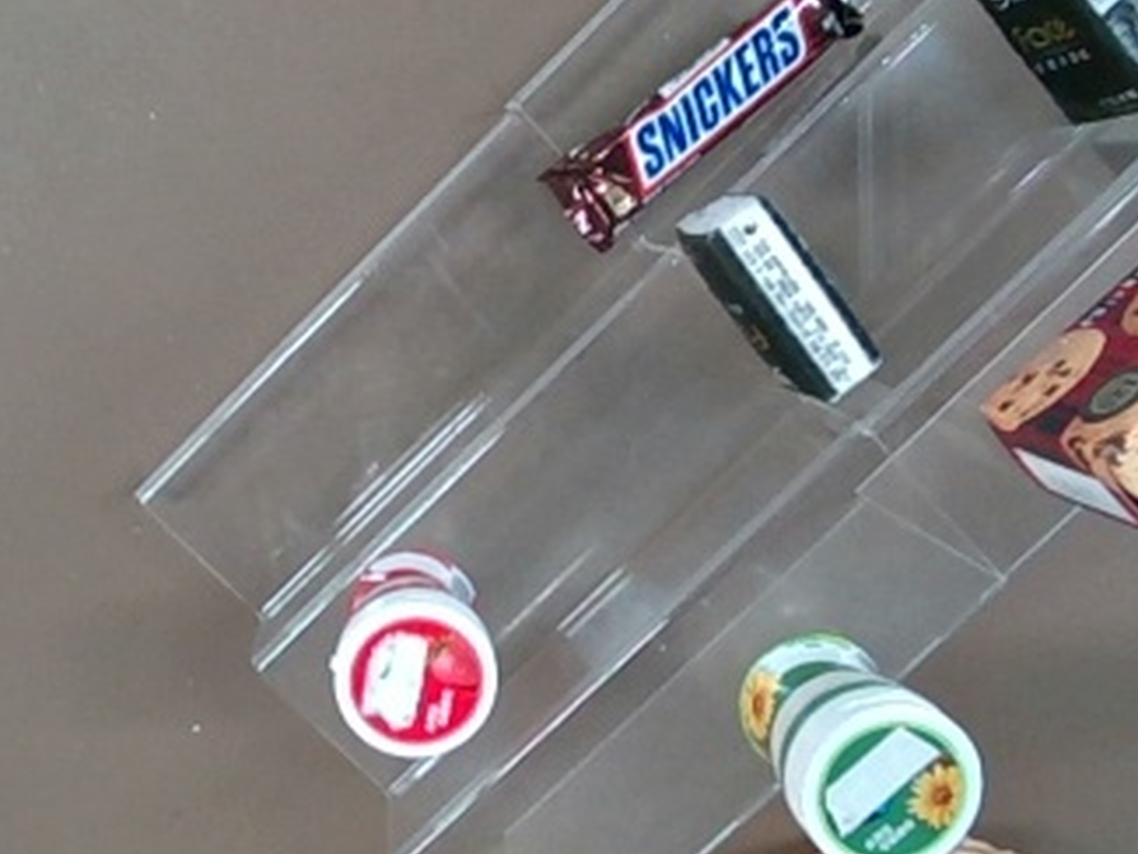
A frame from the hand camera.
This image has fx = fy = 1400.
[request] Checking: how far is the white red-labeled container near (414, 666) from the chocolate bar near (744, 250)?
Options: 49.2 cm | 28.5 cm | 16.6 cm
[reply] 16.6 cm
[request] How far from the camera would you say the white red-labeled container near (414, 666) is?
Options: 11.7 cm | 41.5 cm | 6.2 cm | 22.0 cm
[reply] 41.5 cm
